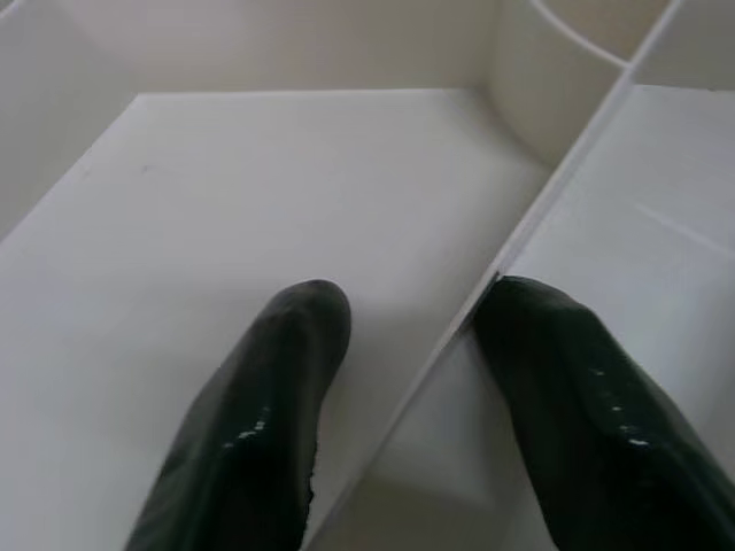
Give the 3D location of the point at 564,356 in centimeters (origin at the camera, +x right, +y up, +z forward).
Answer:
(2.7, -1.2, 6.6)

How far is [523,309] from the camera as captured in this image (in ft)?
0.259

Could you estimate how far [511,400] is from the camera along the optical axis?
3.19 inches

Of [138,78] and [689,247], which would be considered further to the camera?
[138,78]

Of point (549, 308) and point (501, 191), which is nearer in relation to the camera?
point (549, 308)

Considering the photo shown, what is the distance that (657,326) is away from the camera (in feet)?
0.328

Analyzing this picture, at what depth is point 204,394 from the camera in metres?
0.067

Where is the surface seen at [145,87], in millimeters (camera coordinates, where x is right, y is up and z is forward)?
(-91, 75, 188)

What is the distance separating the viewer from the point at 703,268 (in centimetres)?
10.3

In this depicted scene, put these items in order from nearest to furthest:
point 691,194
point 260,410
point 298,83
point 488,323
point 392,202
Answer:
point 260,410 < point 488,323 < point 691,194 < point 392,202 < point 298,83

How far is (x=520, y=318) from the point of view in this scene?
0.259 ft

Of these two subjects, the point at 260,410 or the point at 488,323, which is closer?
the point at 260,410

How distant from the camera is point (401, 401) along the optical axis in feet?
0.311

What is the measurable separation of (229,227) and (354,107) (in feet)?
0.187

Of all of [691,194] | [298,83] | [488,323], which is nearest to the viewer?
[488,323]

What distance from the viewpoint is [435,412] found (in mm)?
93

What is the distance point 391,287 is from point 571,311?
52 mm

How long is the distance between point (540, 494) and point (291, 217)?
98 millimetres

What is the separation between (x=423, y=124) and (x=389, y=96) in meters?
0.018

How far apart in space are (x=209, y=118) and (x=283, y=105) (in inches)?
1.19

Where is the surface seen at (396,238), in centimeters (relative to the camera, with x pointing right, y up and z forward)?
(0.7, 0.9, 12.5)

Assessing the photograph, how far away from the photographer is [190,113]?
180mm

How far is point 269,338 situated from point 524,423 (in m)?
0.043
